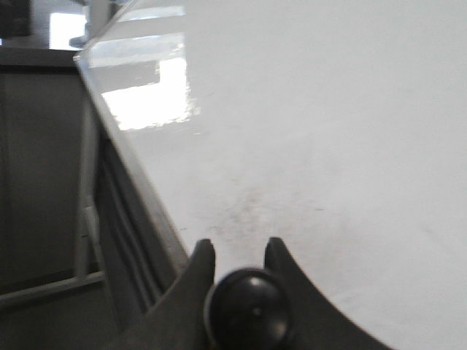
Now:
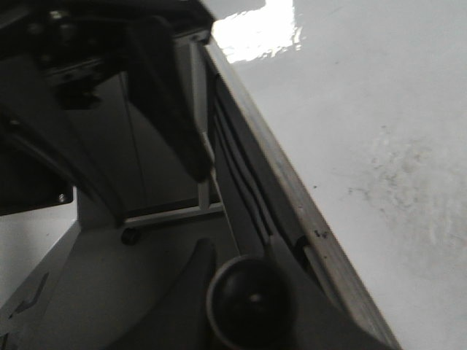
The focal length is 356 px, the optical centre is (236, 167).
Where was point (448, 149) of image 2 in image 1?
[270, 195]
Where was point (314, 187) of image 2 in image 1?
[183, 229]
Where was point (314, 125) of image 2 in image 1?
[186, 180]
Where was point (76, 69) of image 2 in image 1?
moved
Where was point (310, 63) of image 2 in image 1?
[185, 133]
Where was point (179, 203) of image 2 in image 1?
[53, 274]
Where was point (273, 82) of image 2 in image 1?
[156, 146]
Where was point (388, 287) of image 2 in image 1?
hidden
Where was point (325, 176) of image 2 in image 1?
[191, 219]
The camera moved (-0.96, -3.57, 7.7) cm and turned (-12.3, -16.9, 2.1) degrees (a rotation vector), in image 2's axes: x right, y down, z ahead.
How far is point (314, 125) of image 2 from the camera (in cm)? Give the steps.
Match in image 1: (186, 180)
Lens distortion: small
With the camera's turn undone = (186, 180) rotated by (12.3, 16.9, -2.1) degrees = (291, 102)
Disparity in x = 291 − 314 = -23 px
Pixels from centre = 291 − 236 = 55 px
Depth = (focal length × move right − pixels from centre × move ahead) ÷ disparity = (356 × (-0.96) − 55 × 7.7) ÷ (-23) = (-341.76 − 423.5) ÷ (-23) = -765.26 ÷ (-23) = 33.3 cm
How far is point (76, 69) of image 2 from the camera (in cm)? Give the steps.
Match in image 1: it moved, so can't triangulate
Estimated depth ≈ 17.5 cm
